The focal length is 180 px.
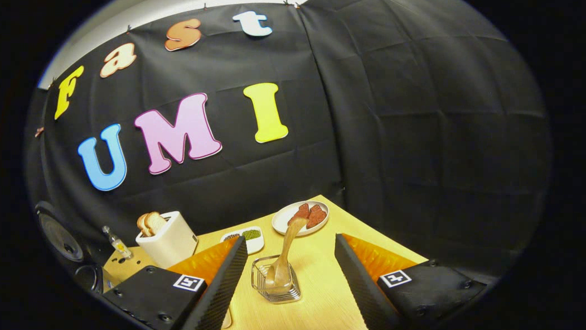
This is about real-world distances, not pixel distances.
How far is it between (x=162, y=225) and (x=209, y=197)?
12.06 inches

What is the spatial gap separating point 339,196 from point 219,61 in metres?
1.074

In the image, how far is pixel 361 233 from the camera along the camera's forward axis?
0.449 metres

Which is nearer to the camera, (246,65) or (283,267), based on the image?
(283,267)

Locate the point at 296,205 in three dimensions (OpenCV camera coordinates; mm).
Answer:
(16, 181, 686)

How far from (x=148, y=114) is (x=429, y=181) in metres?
1.326

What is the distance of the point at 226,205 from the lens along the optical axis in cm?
76.5

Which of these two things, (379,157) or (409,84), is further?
(379,157)

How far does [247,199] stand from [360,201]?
643 millimetres

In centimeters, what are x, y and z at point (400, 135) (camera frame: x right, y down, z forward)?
(51.2, -15.5, 73.4)

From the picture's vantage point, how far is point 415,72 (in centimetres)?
55.2

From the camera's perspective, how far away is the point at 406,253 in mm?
307

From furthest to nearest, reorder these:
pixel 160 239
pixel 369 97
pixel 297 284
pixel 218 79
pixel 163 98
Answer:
pixel 369 97, pixel 218 79, pixel 163 98, pixel 160 239, pixel 297 284

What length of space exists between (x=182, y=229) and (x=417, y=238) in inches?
44.65

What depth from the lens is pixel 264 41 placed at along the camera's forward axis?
0.756 m

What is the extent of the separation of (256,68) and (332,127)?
548 millimetres

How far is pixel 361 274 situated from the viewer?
0.251ft

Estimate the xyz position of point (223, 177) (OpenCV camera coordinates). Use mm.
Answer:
(-306, 63, 751)

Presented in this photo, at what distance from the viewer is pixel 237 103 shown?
74.5cm

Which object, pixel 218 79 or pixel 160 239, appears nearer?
pixel 160 239

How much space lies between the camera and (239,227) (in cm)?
64.1

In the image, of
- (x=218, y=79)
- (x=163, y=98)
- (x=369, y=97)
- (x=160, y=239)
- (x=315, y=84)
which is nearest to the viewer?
(x=160, y=239)

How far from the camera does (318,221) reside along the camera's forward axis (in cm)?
53.4
